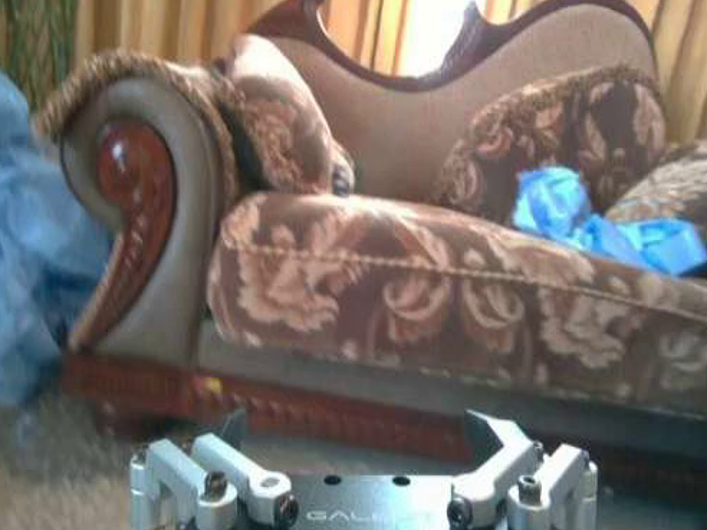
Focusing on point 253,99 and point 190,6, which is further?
point 190,6

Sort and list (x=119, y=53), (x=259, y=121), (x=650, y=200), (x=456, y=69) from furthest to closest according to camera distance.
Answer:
(x=456, y=69)
(x=650, y=200)
(x=259, y=121)
(x=119, y=53)

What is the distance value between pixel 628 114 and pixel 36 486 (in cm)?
186.0

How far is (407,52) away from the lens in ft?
7.416

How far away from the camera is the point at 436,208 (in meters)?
1.440

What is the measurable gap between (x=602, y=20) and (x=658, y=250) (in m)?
0.982

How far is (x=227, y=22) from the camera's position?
2.147 meters

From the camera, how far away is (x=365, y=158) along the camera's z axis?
5.544ft

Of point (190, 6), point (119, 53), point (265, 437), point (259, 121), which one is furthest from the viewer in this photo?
point (190, 6)

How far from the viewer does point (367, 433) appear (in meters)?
1.035

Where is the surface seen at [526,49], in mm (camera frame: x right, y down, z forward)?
(660, -618, 1819)

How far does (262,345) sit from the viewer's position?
907 mm

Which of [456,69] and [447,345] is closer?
[447,345]

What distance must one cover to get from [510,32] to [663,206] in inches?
30.69

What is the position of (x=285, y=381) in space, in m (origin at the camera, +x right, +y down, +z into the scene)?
(-0.149, 0.189, 1.007)

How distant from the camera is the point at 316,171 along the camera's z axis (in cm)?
105.4

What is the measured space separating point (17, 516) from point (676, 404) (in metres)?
1.301

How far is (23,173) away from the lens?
1.160 meters

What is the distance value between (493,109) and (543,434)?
847mm

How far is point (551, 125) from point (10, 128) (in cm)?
159.4

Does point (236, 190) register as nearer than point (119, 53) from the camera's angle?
No

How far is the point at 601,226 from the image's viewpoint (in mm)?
1242

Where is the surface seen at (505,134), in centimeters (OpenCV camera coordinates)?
(48.8, -31.7, 153.6)
